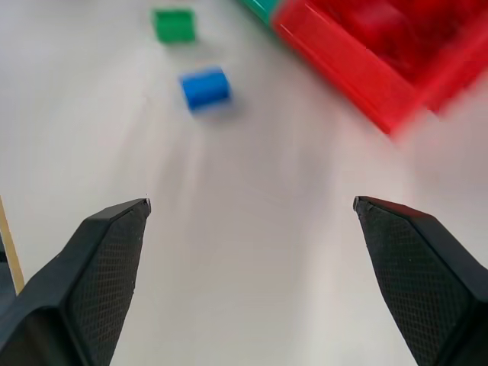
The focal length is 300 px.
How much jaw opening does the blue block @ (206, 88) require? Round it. About 3 cm.
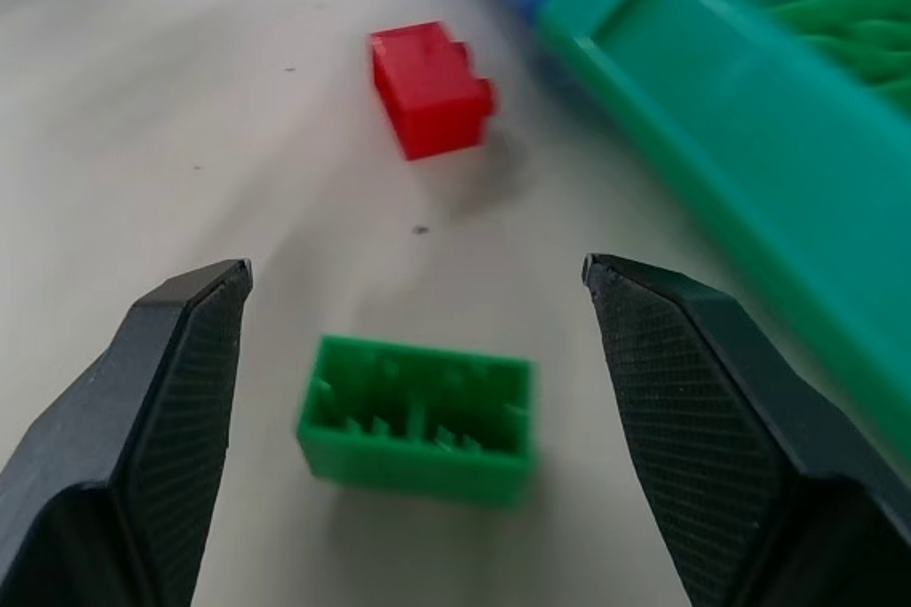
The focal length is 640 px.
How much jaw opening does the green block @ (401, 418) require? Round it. About 3 cm.
